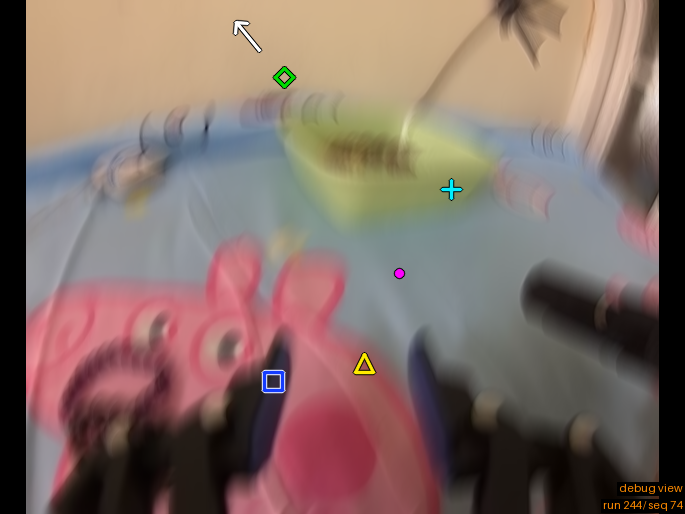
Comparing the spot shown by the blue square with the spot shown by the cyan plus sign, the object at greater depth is the spot shown by the cyan plus sign.
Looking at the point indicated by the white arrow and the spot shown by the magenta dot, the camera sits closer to the spot shown by the magenta dot.
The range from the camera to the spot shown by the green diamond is 36.2 cm.
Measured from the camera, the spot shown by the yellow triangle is 16.1 cm away.
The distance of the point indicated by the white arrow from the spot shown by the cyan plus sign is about 29.9 cm.
